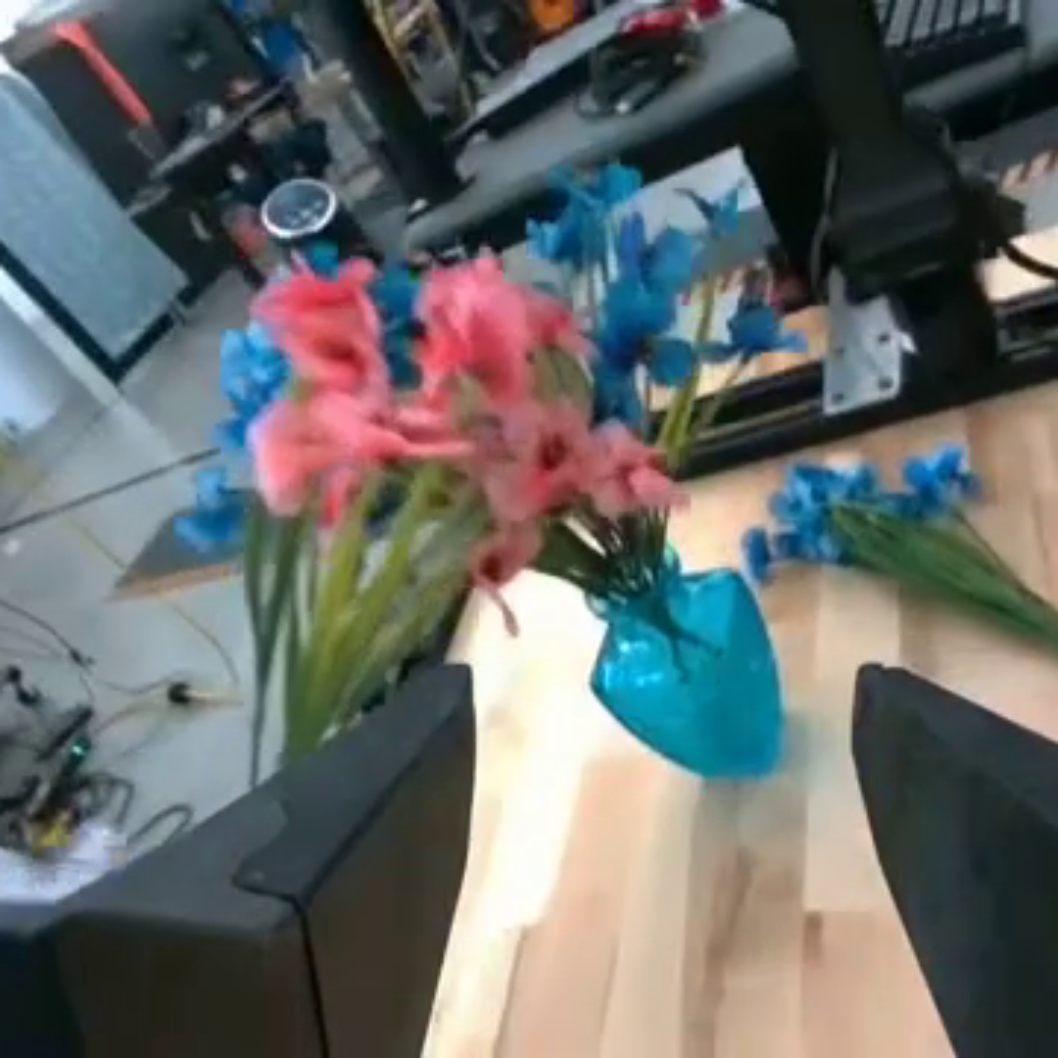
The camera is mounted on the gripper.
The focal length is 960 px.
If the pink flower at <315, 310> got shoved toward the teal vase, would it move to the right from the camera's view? Yes
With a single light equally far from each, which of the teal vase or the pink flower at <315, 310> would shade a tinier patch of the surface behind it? The pink flower
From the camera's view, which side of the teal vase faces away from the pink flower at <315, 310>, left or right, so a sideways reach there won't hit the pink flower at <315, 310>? Right
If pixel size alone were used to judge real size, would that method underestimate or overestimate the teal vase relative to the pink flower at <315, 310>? Underestimate
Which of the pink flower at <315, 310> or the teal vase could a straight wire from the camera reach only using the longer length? The teal vase
